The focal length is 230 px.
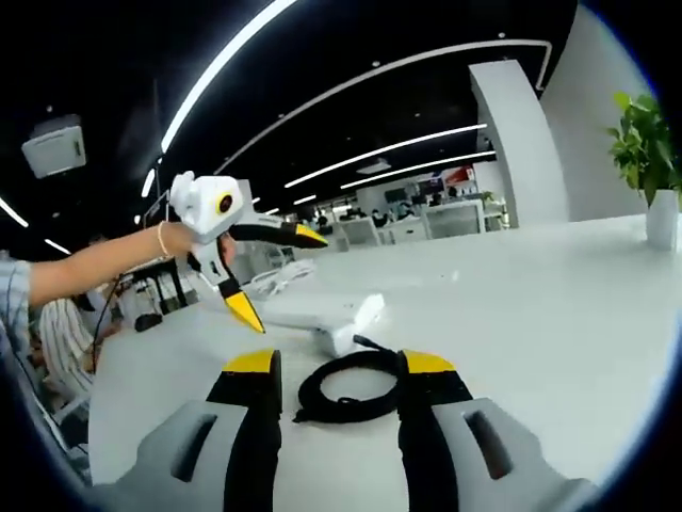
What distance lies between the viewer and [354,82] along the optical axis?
7.265ft

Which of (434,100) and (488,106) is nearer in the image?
(488,106)

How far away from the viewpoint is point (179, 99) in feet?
5.376

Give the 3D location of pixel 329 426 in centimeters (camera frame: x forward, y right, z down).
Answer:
(13.6, -0.8, 13.0)

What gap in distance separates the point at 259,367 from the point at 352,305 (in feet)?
0.769

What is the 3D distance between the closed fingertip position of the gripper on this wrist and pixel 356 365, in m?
0.100

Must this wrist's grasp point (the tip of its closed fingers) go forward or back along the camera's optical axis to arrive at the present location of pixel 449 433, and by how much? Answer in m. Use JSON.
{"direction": "back", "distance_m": 0.084}

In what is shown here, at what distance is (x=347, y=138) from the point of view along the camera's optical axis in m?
4.022

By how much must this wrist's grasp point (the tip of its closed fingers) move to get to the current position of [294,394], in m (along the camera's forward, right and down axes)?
(0.053, -0.054, 0.076)

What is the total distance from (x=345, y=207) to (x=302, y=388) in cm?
493.6

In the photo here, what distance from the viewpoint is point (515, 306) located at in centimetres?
23.2

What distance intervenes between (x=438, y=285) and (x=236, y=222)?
0.363 meters

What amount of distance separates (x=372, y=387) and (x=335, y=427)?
0.054 meters

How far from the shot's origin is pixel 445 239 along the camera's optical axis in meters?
0.923

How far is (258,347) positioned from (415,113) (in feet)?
13.563

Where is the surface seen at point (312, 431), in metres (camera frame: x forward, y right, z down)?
(0.131, -0.020, 0.133)

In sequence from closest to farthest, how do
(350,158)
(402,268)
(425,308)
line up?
(425,308), (402,268), (350,158)

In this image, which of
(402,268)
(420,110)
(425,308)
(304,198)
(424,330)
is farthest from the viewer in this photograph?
(304,198)

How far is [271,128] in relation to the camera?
9.918ft

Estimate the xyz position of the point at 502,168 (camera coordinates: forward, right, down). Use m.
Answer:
(2.102, 2.017, -1.081)

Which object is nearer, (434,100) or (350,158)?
(434,100)

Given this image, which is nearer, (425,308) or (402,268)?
(425,308)

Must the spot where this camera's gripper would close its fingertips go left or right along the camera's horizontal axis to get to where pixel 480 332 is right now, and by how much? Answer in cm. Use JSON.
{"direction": "right", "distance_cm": 14.9}

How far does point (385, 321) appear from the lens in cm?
30.5

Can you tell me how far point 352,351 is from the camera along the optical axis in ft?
0.801

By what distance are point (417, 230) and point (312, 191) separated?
3385 millimetres

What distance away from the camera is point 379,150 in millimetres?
4386
